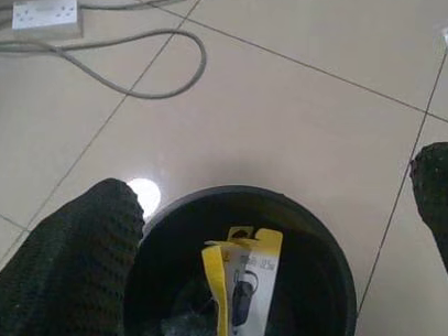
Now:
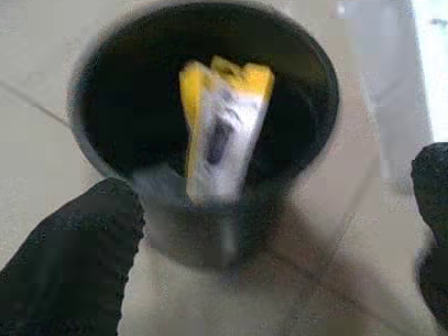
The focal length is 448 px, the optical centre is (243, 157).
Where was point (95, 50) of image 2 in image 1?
hidden
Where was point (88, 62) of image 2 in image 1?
hidden
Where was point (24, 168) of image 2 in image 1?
hidden
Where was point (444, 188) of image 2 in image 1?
on the gripper
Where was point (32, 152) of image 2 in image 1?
hidden
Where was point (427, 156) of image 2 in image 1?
on the gripper
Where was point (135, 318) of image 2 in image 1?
out of view
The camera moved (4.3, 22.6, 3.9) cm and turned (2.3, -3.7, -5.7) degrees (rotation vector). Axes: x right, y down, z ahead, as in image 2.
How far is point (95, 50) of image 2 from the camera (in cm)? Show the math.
Same point in image 1: hidden, so can't triangulate
Estimated depth ~ 43.3 cm
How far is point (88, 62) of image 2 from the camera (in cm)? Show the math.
Same point in image 1: hidden, so can't triangulate
Estimated depth ~ 42.5 cm
